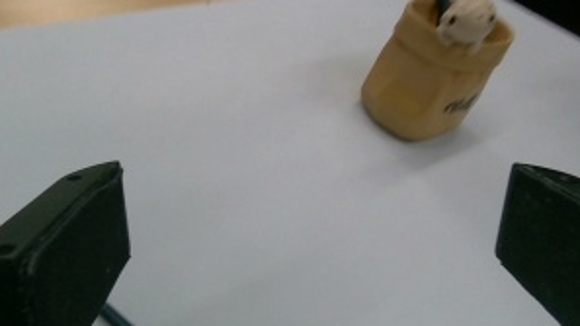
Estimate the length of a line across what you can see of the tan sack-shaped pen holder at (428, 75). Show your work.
Actual size ≈ 7.2 cm
Edge pixels: (388, 43), (479, 95)
Apparent size = √((479 - 388)² + (95 - 43)²) = 105 px
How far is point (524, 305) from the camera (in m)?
0.222
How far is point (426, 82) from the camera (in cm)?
27.1
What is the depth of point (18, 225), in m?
0.070
